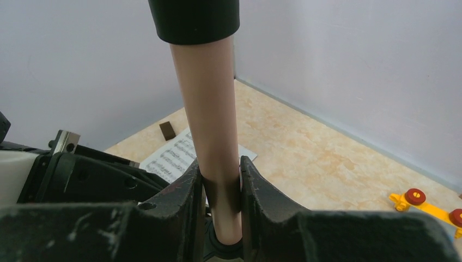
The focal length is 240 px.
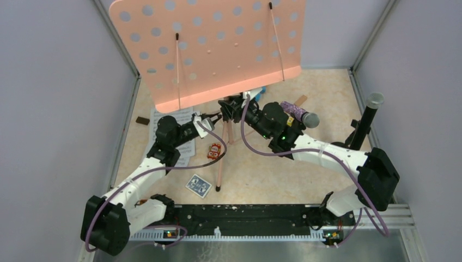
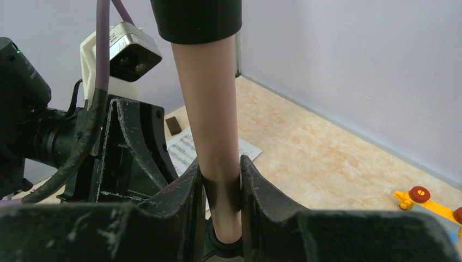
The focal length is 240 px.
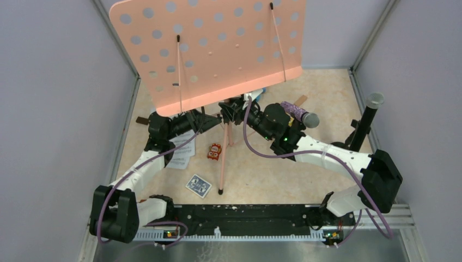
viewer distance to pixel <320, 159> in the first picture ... 54.8 centimetres
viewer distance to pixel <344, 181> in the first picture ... 50.0 centimetres
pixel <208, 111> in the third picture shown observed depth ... 9.1 centimetres
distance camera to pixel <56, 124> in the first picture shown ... 55.8 centimetres
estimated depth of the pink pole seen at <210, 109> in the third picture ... 9.0 centimetres
